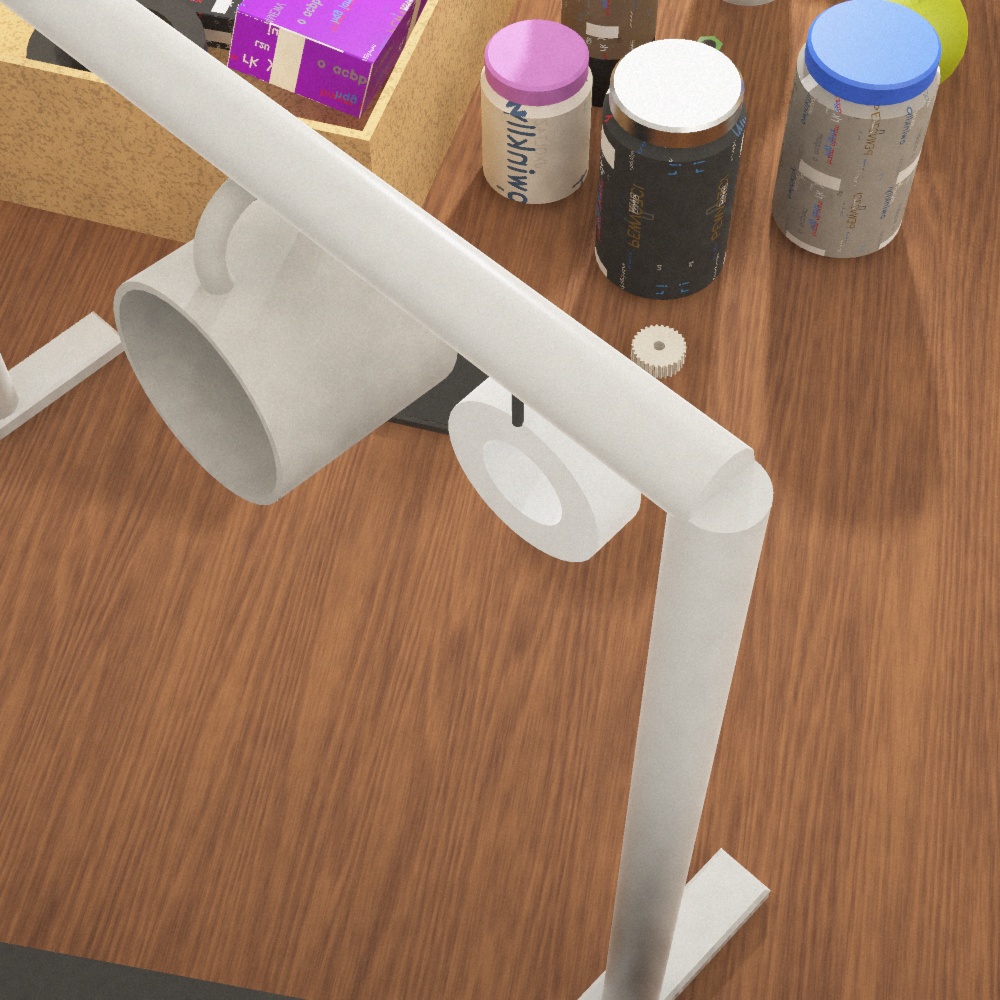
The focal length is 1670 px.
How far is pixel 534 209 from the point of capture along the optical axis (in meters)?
1.03

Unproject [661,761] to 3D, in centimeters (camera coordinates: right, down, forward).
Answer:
(5.0, 8.1, 52.1)

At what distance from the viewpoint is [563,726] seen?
83.3cm

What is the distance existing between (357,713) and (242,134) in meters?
0.42

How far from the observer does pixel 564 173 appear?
1.01m

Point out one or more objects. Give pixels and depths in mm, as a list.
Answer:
- jar [668, 168]: 889 mm

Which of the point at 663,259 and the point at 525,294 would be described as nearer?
the point at 525,294

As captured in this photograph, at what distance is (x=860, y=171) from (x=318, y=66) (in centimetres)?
32.0

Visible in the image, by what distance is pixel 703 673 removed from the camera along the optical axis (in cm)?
46.9

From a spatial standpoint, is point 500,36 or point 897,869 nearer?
point 897,869

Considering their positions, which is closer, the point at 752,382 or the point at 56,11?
the point at 56,11

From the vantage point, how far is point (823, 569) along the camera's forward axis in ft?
2.89

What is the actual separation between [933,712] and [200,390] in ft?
1.41

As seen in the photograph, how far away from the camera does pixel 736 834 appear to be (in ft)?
2.63

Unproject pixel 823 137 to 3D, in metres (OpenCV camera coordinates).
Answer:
(0.179, -0.200, 0.925)

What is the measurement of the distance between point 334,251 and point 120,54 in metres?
0.10

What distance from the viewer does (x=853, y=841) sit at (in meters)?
0.80

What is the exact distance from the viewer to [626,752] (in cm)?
82.5
